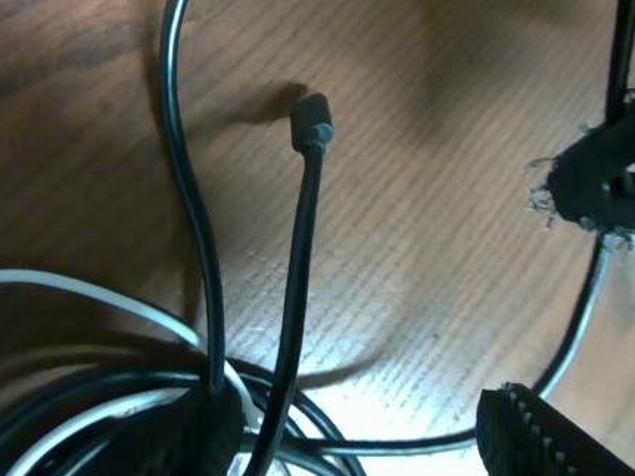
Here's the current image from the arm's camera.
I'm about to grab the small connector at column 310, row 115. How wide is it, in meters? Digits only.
0.012
